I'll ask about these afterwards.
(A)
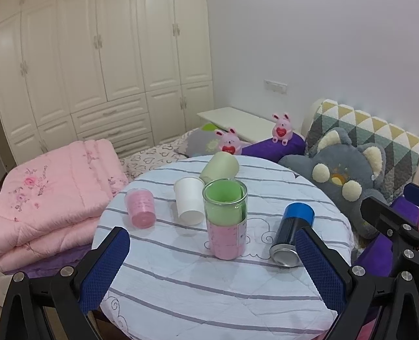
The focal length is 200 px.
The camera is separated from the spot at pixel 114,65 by 1.561m.
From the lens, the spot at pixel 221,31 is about 1.689m away.
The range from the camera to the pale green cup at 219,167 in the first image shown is 0.479m.
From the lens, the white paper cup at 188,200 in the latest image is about 0.399m away.
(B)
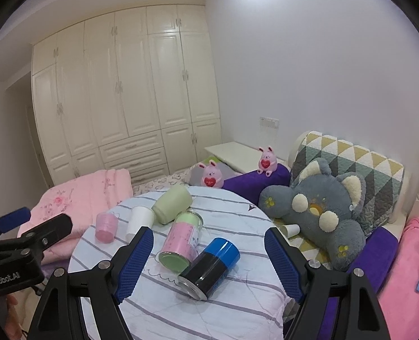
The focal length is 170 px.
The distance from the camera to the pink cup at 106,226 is 0.382m.
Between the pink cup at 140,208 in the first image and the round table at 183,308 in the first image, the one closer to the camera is the round table.
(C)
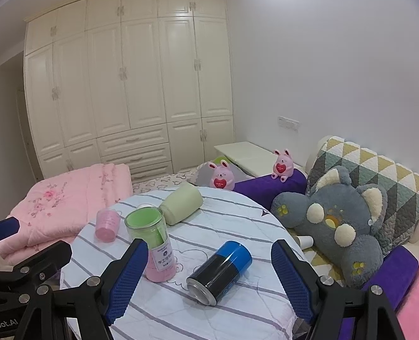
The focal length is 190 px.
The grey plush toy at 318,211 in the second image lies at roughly 0.648m from the camera.
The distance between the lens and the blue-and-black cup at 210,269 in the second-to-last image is 0.245m.
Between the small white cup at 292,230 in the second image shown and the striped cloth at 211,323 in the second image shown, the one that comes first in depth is the striped cloth.
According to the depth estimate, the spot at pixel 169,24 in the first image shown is 1.622m from the camera.
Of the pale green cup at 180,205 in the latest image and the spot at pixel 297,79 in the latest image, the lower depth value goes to the pale green cup at 180,205 in the latest image.
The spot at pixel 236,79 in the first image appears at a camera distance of 1.797m.
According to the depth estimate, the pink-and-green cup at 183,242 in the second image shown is 0.305m from the camera.
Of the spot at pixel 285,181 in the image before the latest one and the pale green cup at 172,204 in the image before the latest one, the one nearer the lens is the pale green cup at 172,204 in the image before the latest one.
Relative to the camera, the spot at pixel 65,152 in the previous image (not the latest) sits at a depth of 1.568m.
